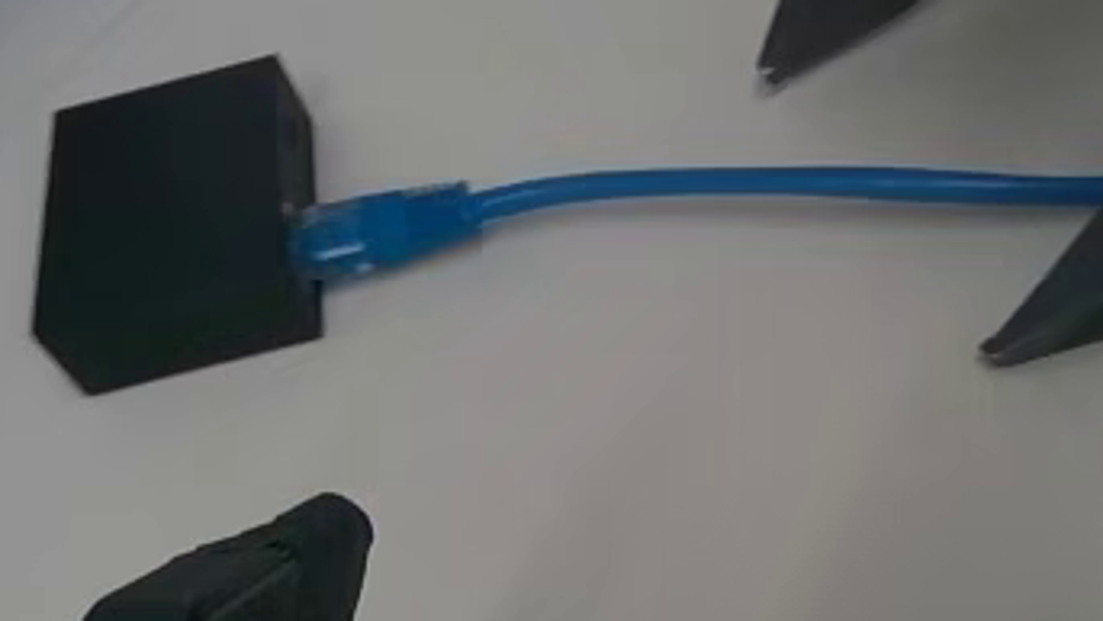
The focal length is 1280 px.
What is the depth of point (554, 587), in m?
0.186
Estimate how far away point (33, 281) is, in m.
0.236
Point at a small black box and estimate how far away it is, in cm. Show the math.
Position in the image: (184, 178)
Endpoints: (39, 262), (313, 193)
Size in pixels = sqrt((313 - 39)**2 + (262 - 193)**2) = 283 px
True size ~ 5.0 cm
Distance from the camera = focal length * true size / size in pixels = 1280 * 5.0 / 283 = 22.6 cm
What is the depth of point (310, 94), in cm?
24.9
